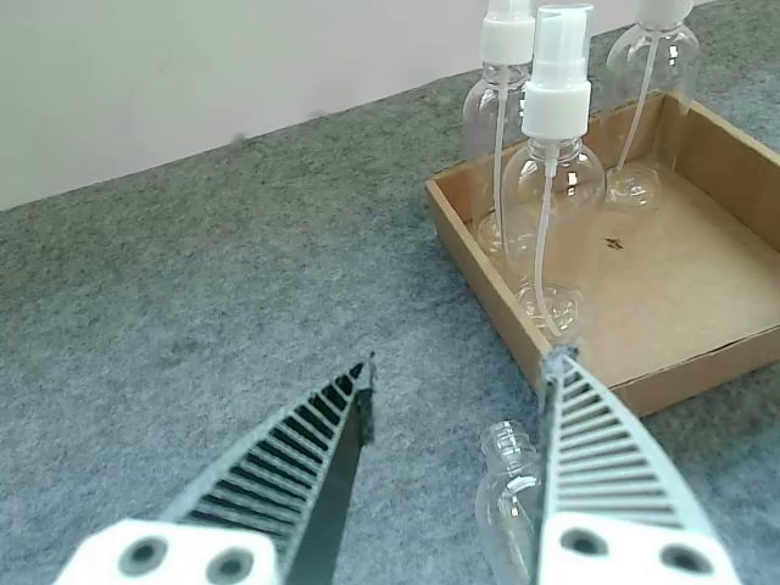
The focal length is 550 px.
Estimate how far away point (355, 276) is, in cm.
32.0
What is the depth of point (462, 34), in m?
0.425
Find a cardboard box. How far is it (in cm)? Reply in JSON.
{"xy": [686, 299], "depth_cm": 26.8}
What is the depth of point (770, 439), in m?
0.220
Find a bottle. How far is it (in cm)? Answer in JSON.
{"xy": [653, 60], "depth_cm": 25.7}
